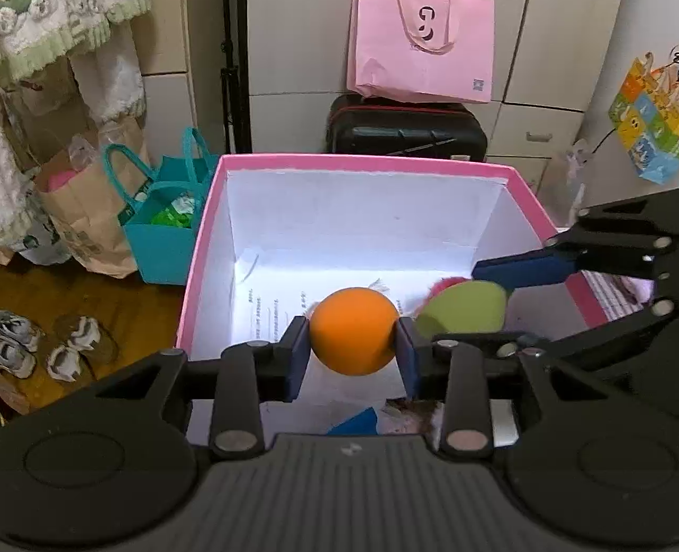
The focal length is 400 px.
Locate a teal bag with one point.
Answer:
[163,225]

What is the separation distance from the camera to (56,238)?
87.5 cm

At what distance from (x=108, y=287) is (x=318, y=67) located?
0.884 meters

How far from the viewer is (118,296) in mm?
1057

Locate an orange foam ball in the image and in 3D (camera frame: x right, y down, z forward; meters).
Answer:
(353, 331), at (0.005, 0.021, 0.149)

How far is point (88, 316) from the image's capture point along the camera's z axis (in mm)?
1002

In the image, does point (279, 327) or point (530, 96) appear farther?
point (530, 96)

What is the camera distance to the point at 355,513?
46 millimetres

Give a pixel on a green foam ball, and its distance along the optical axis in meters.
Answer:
(462, 303), 0.186 meters

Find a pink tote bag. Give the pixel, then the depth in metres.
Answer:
[421,45], 0.726 metres

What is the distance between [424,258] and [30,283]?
4.365 feet

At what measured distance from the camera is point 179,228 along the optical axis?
2.594 ft

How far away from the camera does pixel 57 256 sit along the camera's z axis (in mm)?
923

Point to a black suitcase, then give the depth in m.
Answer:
(405, 129), 0.788 m

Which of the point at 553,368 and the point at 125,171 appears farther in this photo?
the point at 125,171

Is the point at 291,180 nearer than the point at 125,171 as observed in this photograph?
Yes

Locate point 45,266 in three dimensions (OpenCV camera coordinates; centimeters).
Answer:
(-101.9, -0.3, 109.3)

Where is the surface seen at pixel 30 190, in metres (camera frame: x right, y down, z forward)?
(-0.772, -0.188, 0.746)

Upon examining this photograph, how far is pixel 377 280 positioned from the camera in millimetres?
319

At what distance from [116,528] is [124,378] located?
0.045m

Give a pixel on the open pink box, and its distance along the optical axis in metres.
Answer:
(359, 159), 0.247 metres

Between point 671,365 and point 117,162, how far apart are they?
3.331ft

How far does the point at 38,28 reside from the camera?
1.407 ft
